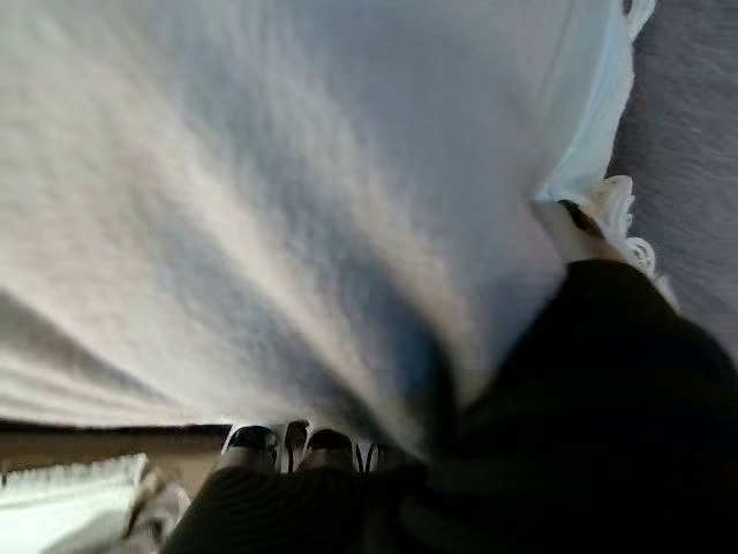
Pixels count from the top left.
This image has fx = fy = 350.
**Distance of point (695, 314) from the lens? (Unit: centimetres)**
56.7 centimetres from the camera.

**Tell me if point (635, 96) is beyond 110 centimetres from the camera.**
No

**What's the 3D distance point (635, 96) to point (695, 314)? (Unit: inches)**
Just about 13.8 inches.

